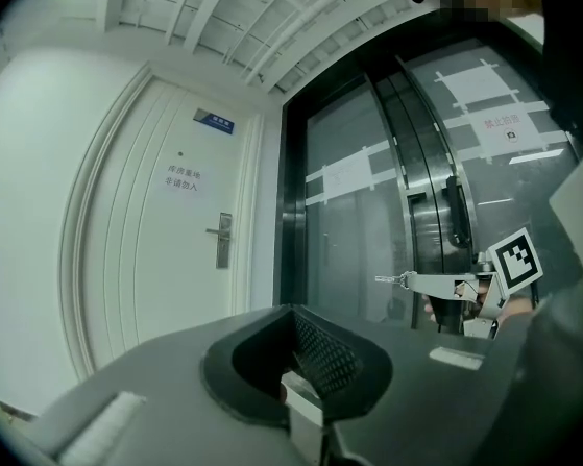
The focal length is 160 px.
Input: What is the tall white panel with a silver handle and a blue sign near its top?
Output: It is a closed white door.
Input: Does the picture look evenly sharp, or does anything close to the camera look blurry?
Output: The dark shapes very close to the camera at the edges look blurry, while the doors are clearer.
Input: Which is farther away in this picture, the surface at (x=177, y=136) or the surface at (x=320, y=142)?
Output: The surface at (x=320, y=142)
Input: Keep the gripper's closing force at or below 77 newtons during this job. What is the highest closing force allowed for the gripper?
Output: The gripper's closing force may be at most 77 newtons.
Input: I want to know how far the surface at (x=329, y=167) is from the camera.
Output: 98.7 centimetres
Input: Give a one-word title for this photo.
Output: Doorway
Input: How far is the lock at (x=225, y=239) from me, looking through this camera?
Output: 90.9 centimetres
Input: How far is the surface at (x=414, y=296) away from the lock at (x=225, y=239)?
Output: 98.4 centimetres
